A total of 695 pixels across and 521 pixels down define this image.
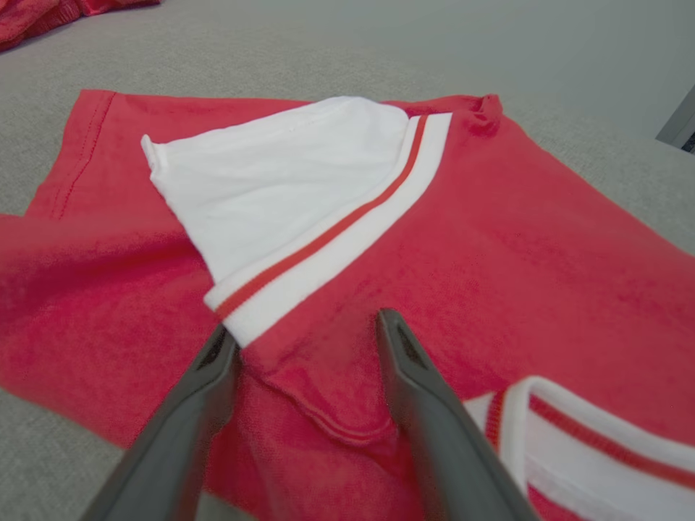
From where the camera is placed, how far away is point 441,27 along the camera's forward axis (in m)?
0.527

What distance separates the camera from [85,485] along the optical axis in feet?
0.294

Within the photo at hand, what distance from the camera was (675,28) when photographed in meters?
0.431

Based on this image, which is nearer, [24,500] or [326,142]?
[24,500]

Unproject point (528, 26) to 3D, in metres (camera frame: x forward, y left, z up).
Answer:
(0.510, -0.235, 0.306)

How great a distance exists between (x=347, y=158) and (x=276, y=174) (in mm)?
38

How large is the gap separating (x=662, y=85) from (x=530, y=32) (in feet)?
0.556

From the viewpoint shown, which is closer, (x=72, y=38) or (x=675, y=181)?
(x=675, y=181)

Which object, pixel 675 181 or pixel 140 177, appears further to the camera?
pixel 675 181

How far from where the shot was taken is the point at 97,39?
276 millimetres

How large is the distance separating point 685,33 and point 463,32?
9.72 inches

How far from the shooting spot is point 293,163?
0.590ft

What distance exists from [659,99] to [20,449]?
2.160ft

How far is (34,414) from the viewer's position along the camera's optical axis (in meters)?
0.100

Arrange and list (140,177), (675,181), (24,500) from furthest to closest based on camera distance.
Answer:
(675,181)
(140,177)
(24,500)

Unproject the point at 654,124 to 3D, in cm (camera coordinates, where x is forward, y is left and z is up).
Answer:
(48.8, -38.1, 16.9)

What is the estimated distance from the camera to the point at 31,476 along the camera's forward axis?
0.090m

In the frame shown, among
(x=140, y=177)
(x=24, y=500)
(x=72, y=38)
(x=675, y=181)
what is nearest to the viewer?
(x=24, y=500)

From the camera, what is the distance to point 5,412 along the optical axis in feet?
0.329

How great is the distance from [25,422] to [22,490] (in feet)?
0.068

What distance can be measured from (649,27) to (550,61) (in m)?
0.104

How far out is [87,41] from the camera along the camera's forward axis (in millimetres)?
271

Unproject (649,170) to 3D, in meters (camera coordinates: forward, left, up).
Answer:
(0.209, -0.161, 0.048)
